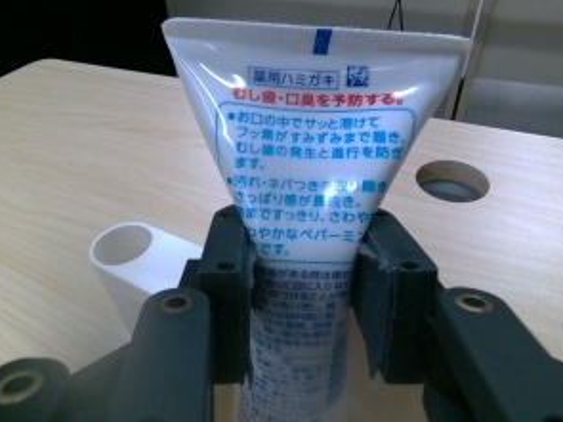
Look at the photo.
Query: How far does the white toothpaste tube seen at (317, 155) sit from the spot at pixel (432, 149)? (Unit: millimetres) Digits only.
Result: 277
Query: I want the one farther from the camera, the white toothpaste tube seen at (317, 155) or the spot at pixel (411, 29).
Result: spot at pixel (411, 29)
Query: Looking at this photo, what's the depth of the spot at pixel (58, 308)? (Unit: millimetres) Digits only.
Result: 237
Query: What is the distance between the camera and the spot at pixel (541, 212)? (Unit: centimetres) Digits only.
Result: 27.7
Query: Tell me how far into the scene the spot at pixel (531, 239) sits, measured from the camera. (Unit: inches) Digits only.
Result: 10.2
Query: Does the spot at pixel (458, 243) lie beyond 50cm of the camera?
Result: No
